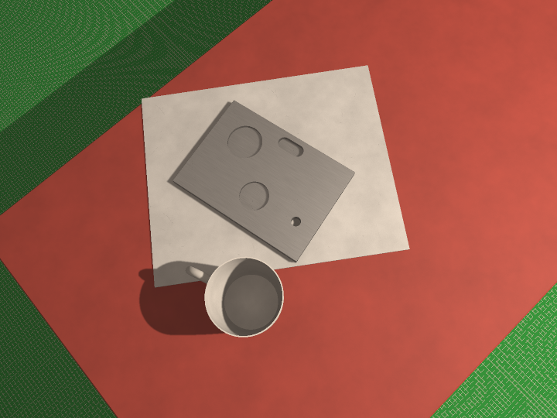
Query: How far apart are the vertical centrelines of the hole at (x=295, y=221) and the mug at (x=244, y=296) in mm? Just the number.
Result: 124
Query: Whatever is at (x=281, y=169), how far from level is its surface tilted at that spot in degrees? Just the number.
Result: 0
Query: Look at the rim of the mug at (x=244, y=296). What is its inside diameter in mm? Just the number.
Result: 88
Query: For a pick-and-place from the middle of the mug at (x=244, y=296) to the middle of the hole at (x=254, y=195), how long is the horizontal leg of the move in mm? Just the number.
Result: 146
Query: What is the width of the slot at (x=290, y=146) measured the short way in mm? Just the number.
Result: 19
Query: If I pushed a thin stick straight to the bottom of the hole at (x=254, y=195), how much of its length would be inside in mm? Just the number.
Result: 5
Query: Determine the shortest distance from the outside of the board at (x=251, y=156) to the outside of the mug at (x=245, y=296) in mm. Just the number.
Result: 39
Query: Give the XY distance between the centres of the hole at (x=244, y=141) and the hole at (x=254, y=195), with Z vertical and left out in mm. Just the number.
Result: 84
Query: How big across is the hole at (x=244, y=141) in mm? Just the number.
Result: 51
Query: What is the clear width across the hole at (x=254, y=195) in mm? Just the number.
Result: 43
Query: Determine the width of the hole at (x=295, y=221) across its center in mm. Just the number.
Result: 14
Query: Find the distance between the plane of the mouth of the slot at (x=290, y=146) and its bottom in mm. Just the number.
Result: 7
